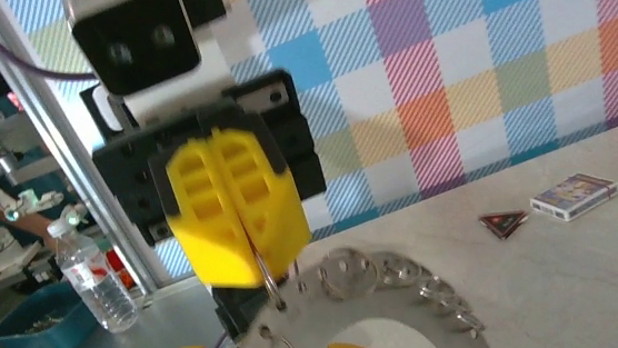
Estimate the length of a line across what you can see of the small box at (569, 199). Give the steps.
Actual size ≈ 9.3 cm
Edges: (545, 213), (605, 179)
Size in the image = √((605 − 545)² + (213 − 179)²) = 69 px
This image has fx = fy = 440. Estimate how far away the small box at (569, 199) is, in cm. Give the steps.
Distance = focal length × actual size / size in the image = 440 × 9.3 / 69 = 59.3 cm
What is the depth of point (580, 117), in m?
0.783
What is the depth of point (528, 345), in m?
0.454
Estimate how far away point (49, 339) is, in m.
0.767
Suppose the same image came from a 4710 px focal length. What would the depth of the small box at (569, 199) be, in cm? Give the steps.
Distance = focal length × actual size / size in the image = 4710 × 9.3 / 69 = 634.8 cm
